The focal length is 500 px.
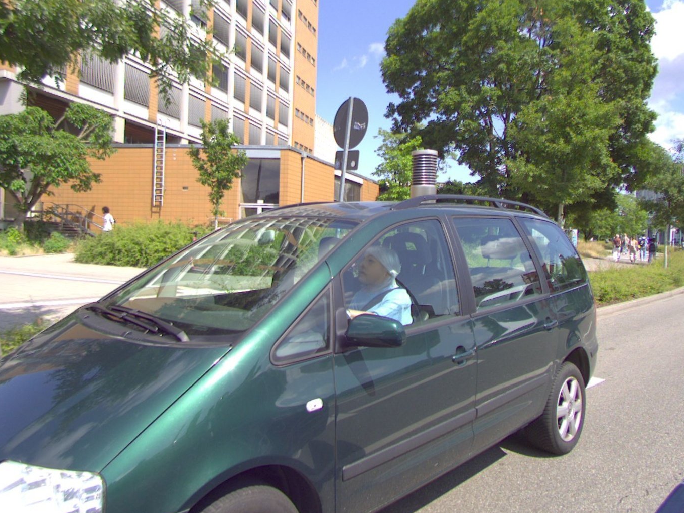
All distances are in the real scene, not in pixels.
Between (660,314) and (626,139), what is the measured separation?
27.4 metres

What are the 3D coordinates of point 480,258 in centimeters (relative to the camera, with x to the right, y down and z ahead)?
(79, 1, 298)

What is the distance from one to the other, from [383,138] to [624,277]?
62484mm

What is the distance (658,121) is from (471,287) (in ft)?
108

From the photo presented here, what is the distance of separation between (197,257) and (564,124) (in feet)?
35.6

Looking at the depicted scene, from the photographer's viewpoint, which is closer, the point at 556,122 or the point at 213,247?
the point at 213,247

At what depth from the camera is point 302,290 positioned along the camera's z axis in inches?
155

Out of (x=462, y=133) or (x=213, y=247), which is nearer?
(x=213, y=247)

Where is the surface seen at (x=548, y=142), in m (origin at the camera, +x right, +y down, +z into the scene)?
(4.39, -2.37, 11.08)

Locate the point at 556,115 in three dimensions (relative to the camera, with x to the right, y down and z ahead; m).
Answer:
(4.92, -3.15, 11.94)

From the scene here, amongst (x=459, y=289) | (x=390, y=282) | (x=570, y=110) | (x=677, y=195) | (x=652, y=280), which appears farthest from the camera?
(x=677, y=195)

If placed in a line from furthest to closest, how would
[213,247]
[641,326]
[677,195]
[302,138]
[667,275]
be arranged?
[302,138] → [677,195] → [667,275] → [641,326] → [213,247]

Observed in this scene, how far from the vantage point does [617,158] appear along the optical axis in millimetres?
32776

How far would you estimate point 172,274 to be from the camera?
10.2 feet

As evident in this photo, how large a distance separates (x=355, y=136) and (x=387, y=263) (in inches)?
130

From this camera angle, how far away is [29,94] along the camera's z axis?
4471 millimetres

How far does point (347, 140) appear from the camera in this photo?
19.5ft

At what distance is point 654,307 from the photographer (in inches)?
482

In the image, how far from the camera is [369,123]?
5.77 m

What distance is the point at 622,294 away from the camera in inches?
508

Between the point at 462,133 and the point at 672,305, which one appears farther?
the point at 462,133

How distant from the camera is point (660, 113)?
96.8ft

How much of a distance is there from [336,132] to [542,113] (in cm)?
760
